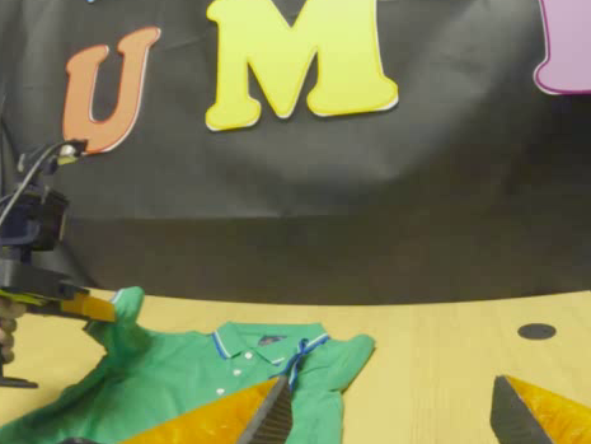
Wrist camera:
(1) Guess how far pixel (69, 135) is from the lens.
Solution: approximately 85.7 centimeters
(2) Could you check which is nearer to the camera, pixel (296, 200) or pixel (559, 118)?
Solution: pixel (559, 118)
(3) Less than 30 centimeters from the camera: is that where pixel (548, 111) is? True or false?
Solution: false
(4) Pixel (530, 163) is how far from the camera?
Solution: approximately 52.0 centimeters
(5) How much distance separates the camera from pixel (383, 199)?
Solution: approximately 61.5 centimeters
